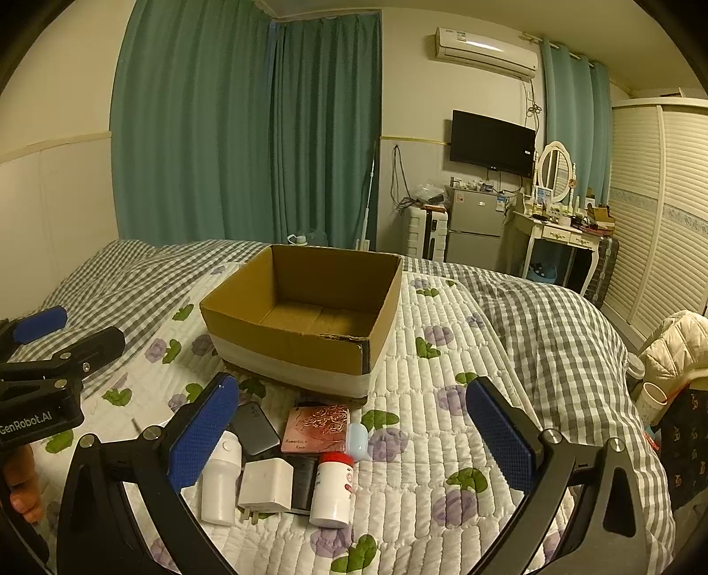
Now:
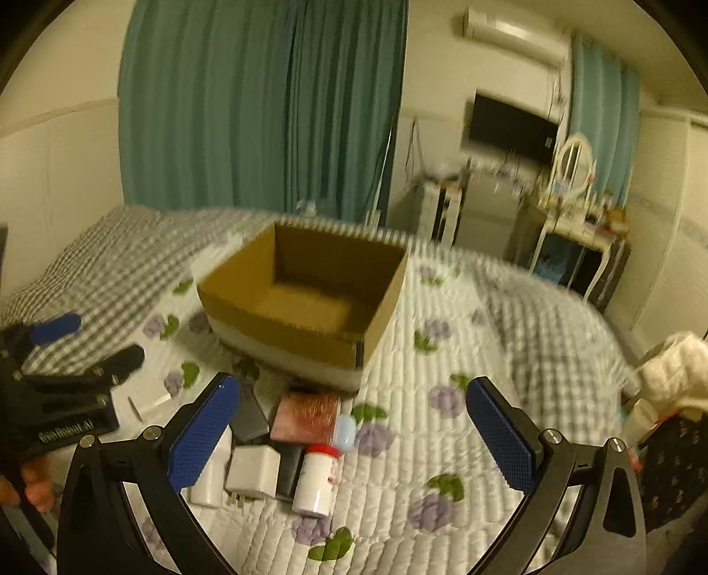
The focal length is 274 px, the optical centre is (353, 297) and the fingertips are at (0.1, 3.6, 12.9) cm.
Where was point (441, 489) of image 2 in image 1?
[462, 485]
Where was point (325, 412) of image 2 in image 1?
[336, 420]
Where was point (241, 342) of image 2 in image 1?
[245, 358]
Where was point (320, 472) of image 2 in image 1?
[335, 480]
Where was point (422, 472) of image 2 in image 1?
[440, 471]
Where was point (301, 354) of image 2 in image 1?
[306, 365]
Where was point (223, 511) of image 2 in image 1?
[236, 530]
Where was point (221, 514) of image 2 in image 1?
[235, 533]
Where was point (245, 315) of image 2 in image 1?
[249, 328]
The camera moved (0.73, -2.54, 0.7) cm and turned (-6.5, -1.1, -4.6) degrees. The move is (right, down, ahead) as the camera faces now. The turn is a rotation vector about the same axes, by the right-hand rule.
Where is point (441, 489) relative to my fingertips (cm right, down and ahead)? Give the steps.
In image 1: (462, 485)
Lens distortion: significant, but it mostly cancels in the depth
With the camera's turn undone = (462, 485) rotated by (6.5, 1.1, 4.6) degrees = (447, 451)
Parallax in y = 451 - 489 = -38 px
Pixels from centre = 451 - 297 = 154 px
Depth = (focal length · move down - pixels from centre · move ahead) / parallax = (274 · (-2.54) - 154 · 0.7) / (-38) = (-695.96 - 107.8) / (-38) = -803.76 / (-38) = 21.2 cm
Right of the camera ≈ 8.8 cm
Down from the camera ≈ 19.1 cm
From the fingertips = (right, down, depth) - fingertips = (8.8, 19.1, 21.2) - (0.1, 3.6, 12.9) = (8.7, 15.5, 8.3) cm
Between the fingers? no
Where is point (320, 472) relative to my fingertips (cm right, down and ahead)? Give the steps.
In image 1: (335, 480)
Lens distortion: significant, but it mostly cancels in the depth
With the camera's turn undone = (335, 480) rotated by (6.5, 1.1, 4.6) degrees = (329, 436)
Parallax in y = 436 - 472 = -36 px
Pixels from centre = 436 - 297 = 139 px
Depth = (focal length · move down - pixels from centre · move ahead) / parallax = (274 · (-2.54) - 139 · 0.7) / (-36) = (-695.96 - 97.3) / (-36) = -793.26 / (-36) = 22.0 cm
Right of the camera ≈ -3.2 cm
Down from the camera ≈ 16.6 cm
From the fingertips = (right, down, depth) - fingertips = (-3.2, 16.6, 22.0) - (0.1, 3.6, 12.9) = (-3.3, 13.0, 9.1) cm
Between the fingers? no
